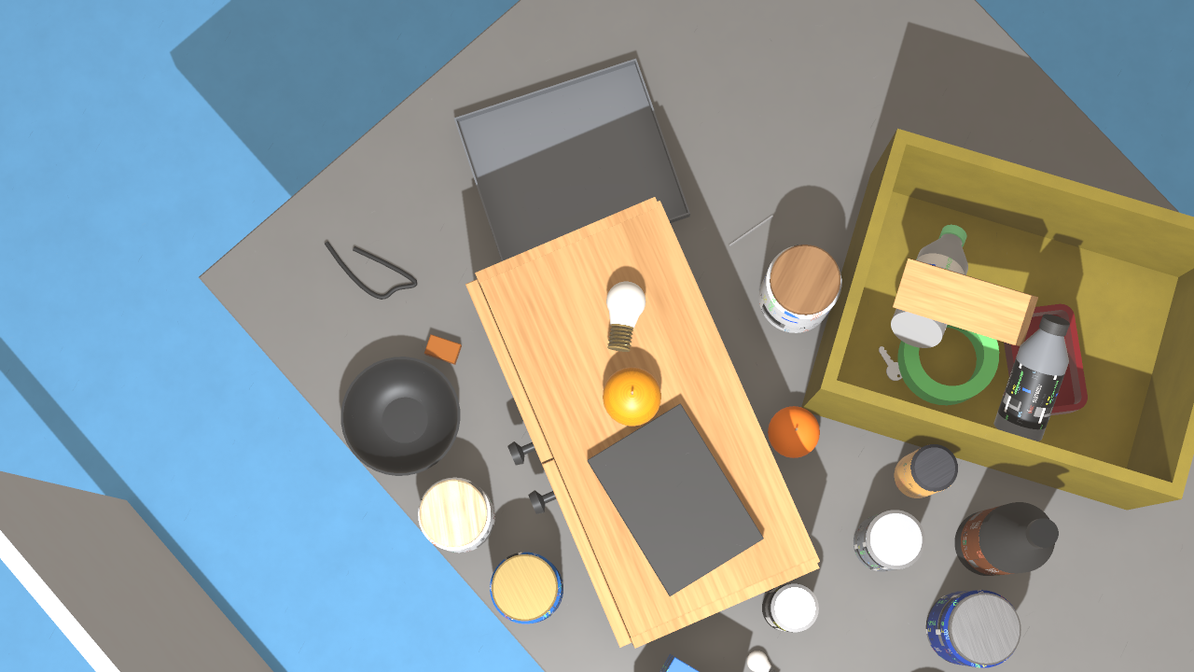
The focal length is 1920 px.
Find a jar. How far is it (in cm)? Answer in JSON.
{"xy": [799, 288], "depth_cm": 216.5}
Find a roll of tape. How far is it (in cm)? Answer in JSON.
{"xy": [950, 392], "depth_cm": 222.8}
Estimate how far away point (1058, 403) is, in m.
2.274
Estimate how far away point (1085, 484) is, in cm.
216.1
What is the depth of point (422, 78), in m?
3.115
